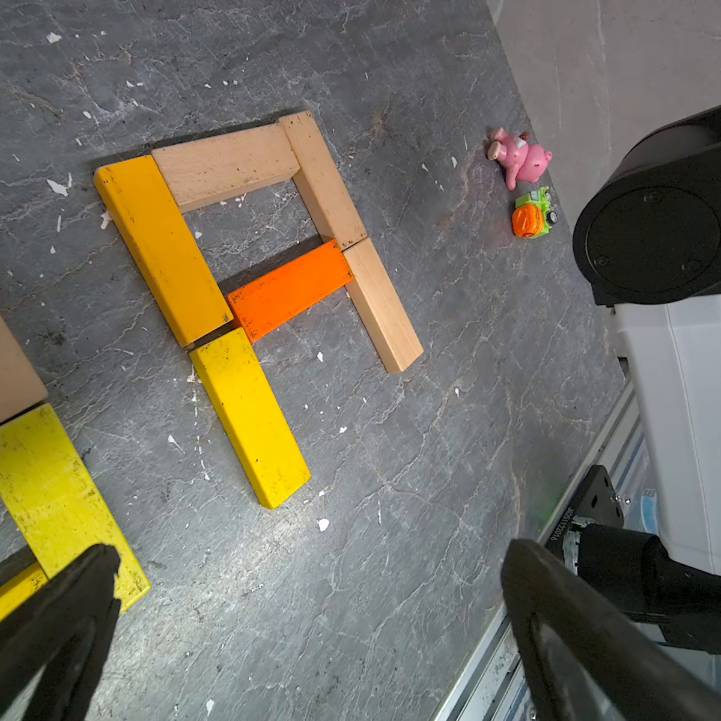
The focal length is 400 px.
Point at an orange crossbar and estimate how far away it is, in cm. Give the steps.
Location: (291, 288)
Endpoints: (278, 267), (303, 311)
Size in the image = sqrt((303 - 278)^2 + (311 - 267)^2) = 51 px
Real size ≈ 2.9 cm
Depth = focal length * real size / size in the image = 400 * 2.9 / 51 = 22.7 cm
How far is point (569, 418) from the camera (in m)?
0.428
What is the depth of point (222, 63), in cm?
25.8
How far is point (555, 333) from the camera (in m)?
0.437
